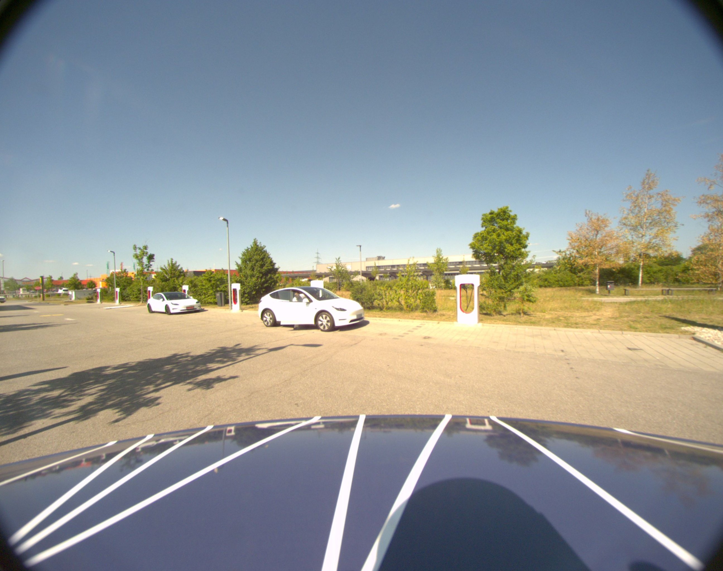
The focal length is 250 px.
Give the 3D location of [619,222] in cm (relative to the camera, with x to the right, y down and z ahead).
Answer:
(2078, -532, 2055)

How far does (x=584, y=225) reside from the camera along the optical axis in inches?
773

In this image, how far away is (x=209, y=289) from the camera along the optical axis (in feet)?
72.5

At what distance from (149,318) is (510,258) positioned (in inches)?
813

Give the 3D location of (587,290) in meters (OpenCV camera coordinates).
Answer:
(18.47, 0.19, 20.87)

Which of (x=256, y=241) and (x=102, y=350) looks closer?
(x=102, y=350)

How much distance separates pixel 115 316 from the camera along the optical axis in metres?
17.0

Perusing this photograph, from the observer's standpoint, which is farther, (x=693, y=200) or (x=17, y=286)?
(x=17, y=286)

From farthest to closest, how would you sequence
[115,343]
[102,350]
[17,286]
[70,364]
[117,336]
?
[17,286] > [117,336] > [115,343] > [102,350] > [70,364]

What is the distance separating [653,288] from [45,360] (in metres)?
34.4

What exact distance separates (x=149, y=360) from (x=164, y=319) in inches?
401

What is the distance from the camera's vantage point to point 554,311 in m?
11.5

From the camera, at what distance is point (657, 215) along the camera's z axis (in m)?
19.0

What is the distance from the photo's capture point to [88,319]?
1549cm

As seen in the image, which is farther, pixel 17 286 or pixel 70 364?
pixel 17 286

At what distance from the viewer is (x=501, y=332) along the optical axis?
8221 mm

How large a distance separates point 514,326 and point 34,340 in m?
17.1

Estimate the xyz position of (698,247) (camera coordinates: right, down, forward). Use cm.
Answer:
(2202, -271, 1665)

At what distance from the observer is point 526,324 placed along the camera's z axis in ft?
30.9

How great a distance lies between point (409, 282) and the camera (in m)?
12.0

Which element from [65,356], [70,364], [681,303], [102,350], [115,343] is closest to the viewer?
[70,364]

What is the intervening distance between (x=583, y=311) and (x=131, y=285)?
44059 millimetres

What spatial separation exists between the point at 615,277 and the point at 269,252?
109 ft
